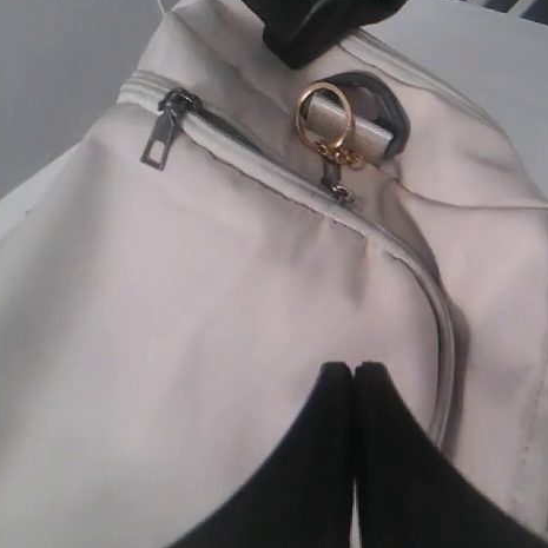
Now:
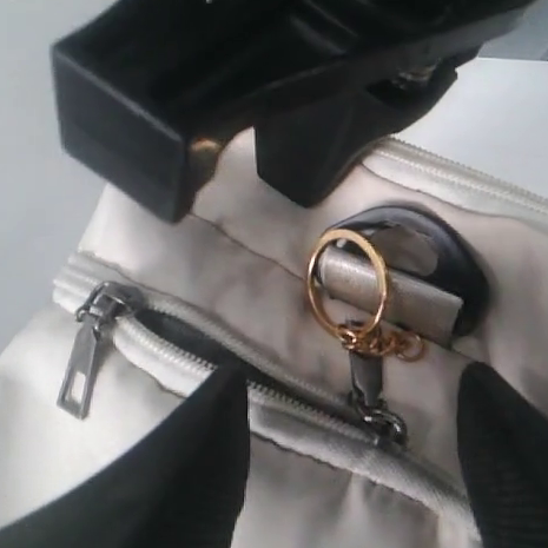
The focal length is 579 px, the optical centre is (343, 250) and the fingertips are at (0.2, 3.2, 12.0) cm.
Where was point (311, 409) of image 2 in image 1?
[304, 181]
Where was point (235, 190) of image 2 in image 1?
[247, 47]
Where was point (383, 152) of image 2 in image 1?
[354, 38]
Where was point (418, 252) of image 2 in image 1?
[368, 105]
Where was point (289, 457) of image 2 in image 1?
[290, 204]
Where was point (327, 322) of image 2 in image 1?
[307, 142]
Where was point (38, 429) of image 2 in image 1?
[124, 175]
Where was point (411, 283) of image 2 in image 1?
[363, 122]
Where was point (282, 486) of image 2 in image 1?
[285, 218]
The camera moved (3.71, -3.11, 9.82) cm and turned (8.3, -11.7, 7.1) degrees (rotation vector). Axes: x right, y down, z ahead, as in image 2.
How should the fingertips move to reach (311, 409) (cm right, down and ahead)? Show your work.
Match in image 1: (304, 181)
Lens distortion: small
With the camera's turn undone = (304, 181) rotated by (-8.3, 11.7, -7.1) degrees = (420, 263)
Parallax in y = 263 − 409 = -146 px
Pixels from centre = 263 − 250 = 13 px
Depth = (focal length × move down − pixels from centre × move ahead) / parallax = (579 × (-3.11) − 13 × 9.82) / (-146) = (-1800.69 − 127.66) / (-146) = -1928.35 / (-146) = 13.2 cm
Right of the camera = (x − centre x) × depth / focal length = (311 − 343) × 13.2 / 579 = -0.7 cm
Down from the camera = (y − centre y) × depth / focal length = (409 − 250) × 13.2 / 579 = 3.6 cm
Offset = (right, down, depth) − fingertips = (-0.7, 3.6, 13.2) − (0.2, 3.2, 12.0) = (-0.9, 0.4, 1.2) cm
Would the fingertips close on that exact spot? maybe
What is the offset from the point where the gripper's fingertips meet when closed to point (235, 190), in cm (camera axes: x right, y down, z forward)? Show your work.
Match in image 1: (247, 47)
Lens distortion: small
With the camera's turn undone = (247, 47) rotated by (-8.3, 11.7, -7.1) degrees = (349, 145)
Parallax in x = 349 − 235 = 114 px
Pixels from centre = 349 − 343 = 6 px
Depth = (focal length × move right − pixels from centre × move ahead) / parallax = (579 × 3.71 − 6 × 9.82) / 114 = (2148.09 − 58.92) / 114 = 2089.17 / 114 = 18.3 cm
Right of the camera = (x − centre x) × depth / focal length = (235 − 343) × 18.3 / 579 = -3.4 cm
Down from the camera = (y − centre y) × depth / focal length = (190 − 250) × 18.3 / 579 = -1.9 cm
Offset = (right, down, depth) − fingertips = (-3.4, -1.9, 18.3) − (0.2, 3.2, 12.0) = (-3.6, -5.1, 6.3) cm
Would the fingertips close on that exact spot? no
